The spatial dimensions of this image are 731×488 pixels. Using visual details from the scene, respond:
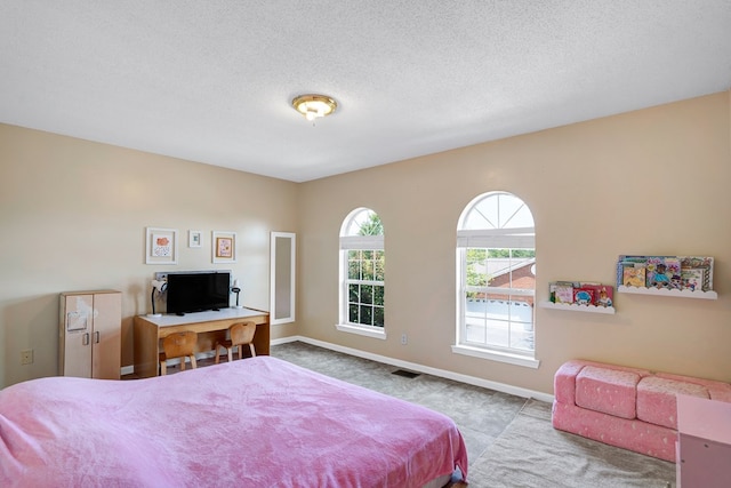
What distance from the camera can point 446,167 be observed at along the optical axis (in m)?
4.30

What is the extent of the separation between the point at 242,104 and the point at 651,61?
2977 millimetres

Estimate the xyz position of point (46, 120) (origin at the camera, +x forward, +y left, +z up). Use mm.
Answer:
(3416, 3051, 1179)

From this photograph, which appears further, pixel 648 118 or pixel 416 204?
pixel 416 204

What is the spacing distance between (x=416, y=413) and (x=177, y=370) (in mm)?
3517

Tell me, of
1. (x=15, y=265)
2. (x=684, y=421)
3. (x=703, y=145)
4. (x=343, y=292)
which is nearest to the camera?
(x=684, y=421)

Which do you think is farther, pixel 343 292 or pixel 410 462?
pixel 343 292

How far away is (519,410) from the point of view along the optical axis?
330 centimetres

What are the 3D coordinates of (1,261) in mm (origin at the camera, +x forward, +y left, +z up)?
(3496, 3558, -168)

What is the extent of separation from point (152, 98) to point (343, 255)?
330 centimetres

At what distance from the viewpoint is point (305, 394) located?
2357 millimetres

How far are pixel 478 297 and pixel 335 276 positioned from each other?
2272 millimetres

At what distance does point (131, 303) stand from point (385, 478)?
3.94m

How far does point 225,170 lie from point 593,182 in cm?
458

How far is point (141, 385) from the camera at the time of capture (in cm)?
245

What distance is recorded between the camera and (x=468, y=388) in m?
3.88

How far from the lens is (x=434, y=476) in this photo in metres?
1.97

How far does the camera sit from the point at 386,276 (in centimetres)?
488

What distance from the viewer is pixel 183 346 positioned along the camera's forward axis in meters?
3.82

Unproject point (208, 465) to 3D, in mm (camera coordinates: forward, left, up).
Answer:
(1546, 679, -958)

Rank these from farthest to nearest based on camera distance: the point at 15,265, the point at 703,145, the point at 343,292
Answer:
the point at 343,292 > the point at 15,265 > the point at 703,145

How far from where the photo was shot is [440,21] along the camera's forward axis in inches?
76.8

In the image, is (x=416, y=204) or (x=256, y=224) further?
(x=256, y=224)
